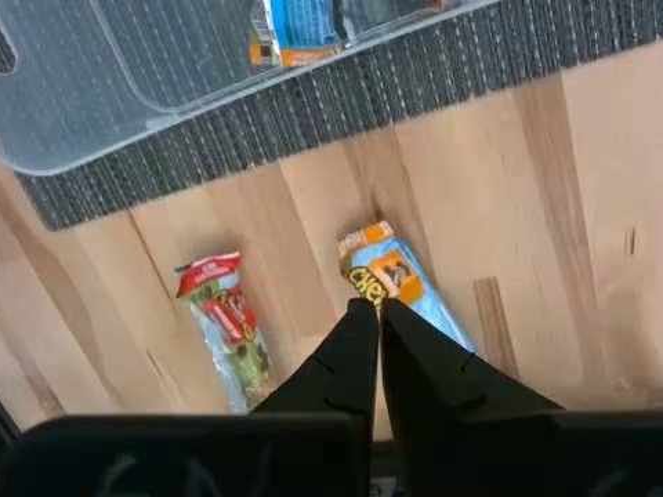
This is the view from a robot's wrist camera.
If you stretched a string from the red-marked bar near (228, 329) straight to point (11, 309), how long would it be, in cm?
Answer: 16.9
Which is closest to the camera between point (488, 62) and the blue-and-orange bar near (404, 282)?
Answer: point (488, 62)
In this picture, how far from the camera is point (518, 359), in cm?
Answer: 23.9
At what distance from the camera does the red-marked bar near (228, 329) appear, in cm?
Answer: 23.5
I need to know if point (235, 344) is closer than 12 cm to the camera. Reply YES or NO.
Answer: NO
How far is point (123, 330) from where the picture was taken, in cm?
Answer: 28.7
